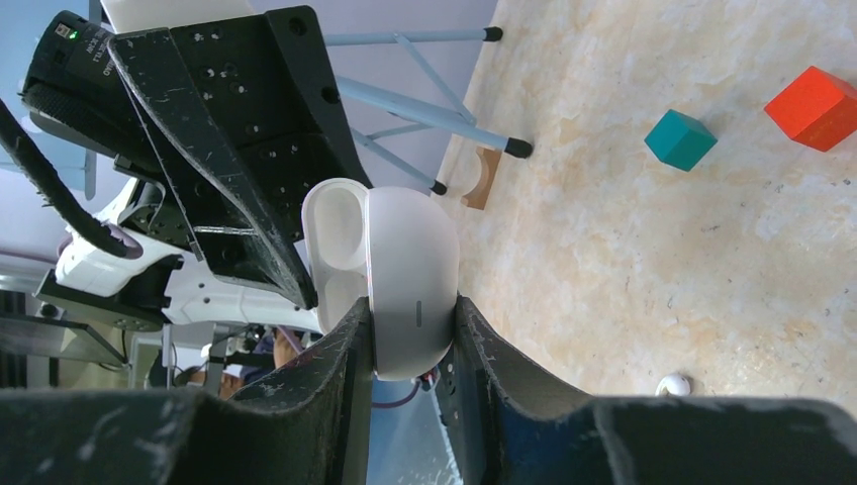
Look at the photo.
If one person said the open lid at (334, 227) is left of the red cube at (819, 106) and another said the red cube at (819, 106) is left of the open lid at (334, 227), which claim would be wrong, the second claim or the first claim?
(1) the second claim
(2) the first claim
1

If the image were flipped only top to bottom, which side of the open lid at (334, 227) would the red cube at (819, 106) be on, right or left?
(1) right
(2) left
1

